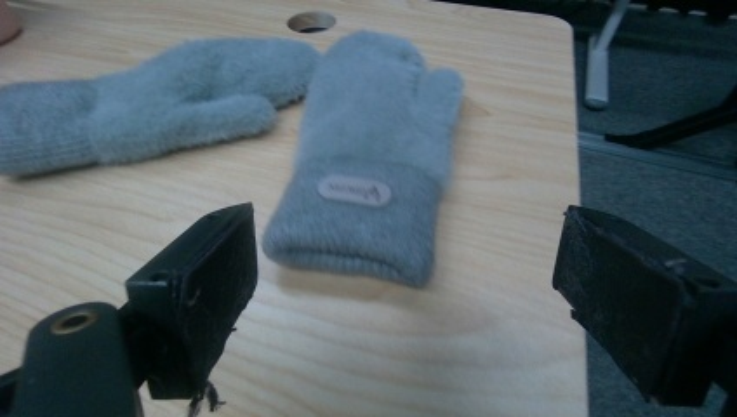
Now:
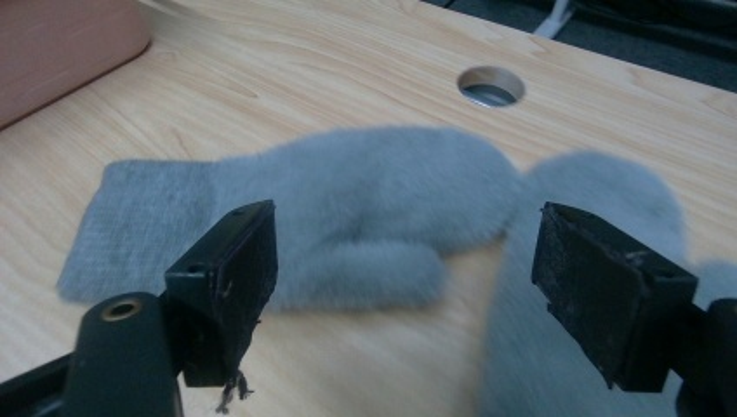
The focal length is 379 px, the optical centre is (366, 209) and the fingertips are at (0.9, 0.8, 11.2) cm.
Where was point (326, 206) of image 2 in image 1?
[181, 79]
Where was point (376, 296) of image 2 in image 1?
[226, 126]
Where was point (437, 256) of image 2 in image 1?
[266, 99]
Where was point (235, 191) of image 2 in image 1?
[112, 87]
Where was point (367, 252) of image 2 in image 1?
[215, 103]
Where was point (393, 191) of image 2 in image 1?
[231, 70]
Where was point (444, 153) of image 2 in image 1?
[266, 46]
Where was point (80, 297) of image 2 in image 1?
out of view
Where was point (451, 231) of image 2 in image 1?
[274, 86]
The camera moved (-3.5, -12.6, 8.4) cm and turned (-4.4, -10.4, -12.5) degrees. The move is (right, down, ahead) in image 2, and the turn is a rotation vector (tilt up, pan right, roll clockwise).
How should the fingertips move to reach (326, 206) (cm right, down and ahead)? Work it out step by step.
Match in image 1: (181, 79)
Lens distortion: small
With the camera's turn undone = (181, 79) rotated by (4.4, 10.4, 12.5) degrees = (289, 26)
Parallax in y = 26 − 206 = -180 px
Pixels from centre = 26 − 209 = -183 px
Depth = (focal length × move down − pixels from centre × move ahead) / parallax = (379 × (-12.6) − (-183) × 8.4) / (-180) = (-4775.4 − (-1537.2)) / (-180) = -3238.2 / (-180) = 18.0 cm
Right of the camera = (x − centre x) × depth / focal length = (326 − 366) × 18.0 / 379 = -1.9 cm
Down from the camera = (y − centre y) × depth / focal length = (206 − 209) × 18.0 / 379 = -0.1 cm
Offset = (right, down, depth) − fingertips = (-1.9, -0.1, 18.0) − (0.9, 0.8, 11.2) = (-2.8, -0.9, 6.8) cm
Would closing now pinch that exact spot? no
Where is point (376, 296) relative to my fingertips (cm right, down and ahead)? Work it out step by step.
Match in image 1: (226, 126)
Lens distortion: small
With the camera's turn undone = (226, 126) rotated by (4.4, 10.4, 12.5) degrees = (321, 79)
Parallax in y = 79 − 296 = -217 px
Pixels from centre = 79 − 209 = -130 px
Depth = (focal length × move down − pixels from centre × move ahead) / parallax = (379 × (-12.6) − (-130) × 8.4) / (-217) = (-4775.4 − (-1092)) / (-217) = -3683.4 / (-217) = 17.0 cm
Right of the camera = (x − centre x) × depth / focal length = (376 − 366) × 17.0 / 379 = 0.4 cm
Down from the camera = (y − centre y) × depth / focal length = (296 − 209) × 17.0 / 379 = 3.9 cm
Offset = (right, down, depth) − fingertips = (0.4, 3.9, 17.0) − (0.9, 0.8, 11.2) = (-0.5, 3.1, 5.8) cm
Would closing now pinch that exact spot? no
